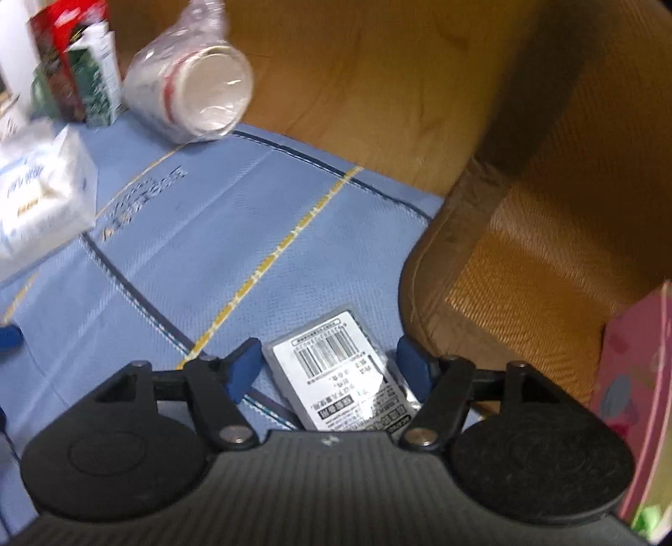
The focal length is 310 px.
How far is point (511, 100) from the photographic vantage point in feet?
0.607

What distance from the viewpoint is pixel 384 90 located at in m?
0.228

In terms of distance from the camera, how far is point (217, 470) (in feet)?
0.149

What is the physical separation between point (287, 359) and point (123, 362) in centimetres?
8.2

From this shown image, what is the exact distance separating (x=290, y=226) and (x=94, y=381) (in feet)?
0.443

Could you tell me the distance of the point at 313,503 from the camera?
0.129ft

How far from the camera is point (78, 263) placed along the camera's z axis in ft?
0.481

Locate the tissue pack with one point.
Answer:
[38,198]

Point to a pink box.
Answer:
[639, 387]

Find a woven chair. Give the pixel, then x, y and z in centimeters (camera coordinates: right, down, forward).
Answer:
(546, 252), at (14.4, -0.9, 16.8)

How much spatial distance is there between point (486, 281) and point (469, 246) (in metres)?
0.024

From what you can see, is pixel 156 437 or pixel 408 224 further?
pixel 408 224

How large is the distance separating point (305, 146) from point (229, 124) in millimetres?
68

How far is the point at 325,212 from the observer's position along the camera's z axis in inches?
7.00

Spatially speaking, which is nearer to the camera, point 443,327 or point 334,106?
point 443,327

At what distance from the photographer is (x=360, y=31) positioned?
0.210 m

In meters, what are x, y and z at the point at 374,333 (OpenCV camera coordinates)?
(0.022, 0.031, 0.141)

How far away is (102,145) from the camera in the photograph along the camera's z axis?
0.203 m

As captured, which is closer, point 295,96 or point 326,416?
point 326,416

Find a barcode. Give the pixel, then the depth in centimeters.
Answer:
[327, 349], 12.7 centimeters

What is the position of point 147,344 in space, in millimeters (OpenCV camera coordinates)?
(-86, 37, 130)
